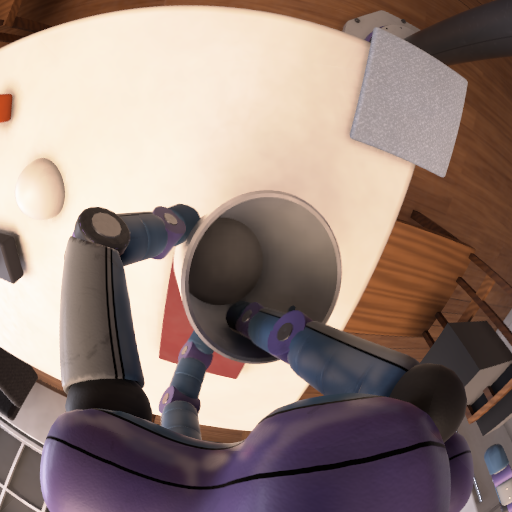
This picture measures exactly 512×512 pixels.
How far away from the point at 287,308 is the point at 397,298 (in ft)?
2.679

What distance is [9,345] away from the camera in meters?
0.596

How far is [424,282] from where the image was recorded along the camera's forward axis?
2.544 feet

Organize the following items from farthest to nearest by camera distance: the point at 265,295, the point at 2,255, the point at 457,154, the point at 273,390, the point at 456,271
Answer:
the point at 457,154
the point at 456,271
the point at 273,390
the point at 2,255
the point at 265,295

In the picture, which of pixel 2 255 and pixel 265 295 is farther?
pixel 2 255

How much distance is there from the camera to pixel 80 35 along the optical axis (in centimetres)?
20.6

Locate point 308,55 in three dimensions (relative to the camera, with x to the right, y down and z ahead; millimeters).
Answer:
(68, -259, 244)

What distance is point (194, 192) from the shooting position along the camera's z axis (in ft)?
1.111

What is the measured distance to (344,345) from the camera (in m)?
0.070

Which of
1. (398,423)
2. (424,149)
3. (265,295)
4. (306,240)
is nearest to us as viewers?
(398,423)

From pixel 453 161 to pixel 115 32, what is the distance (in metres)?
1.459

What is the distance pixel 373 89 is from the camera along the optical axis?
251 mm

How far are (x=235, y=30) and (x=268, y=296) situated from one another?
0.328 m

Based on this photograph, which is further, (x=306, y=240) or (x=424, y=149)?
(x=424, y=149)

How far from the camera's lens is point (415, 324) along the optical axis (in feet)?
2.881

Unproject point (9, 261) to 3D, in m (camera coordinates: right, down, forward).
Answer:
(-0.528, 0.012, 0.347)

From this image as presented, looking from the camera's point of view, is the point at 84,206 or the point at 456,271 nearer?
the point at 84,206

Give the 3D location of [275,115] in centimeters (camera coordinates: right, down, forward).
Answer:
(2.5, -18.2, 28.7)

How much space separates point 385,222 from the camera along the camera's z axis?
35.4 centimetres

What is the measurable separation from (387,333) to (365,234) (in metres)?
0.739

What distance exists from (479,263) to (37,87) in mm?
1312

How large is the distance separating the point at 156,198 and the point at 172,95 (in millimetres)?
151

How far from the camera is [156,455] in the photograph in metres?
0.035
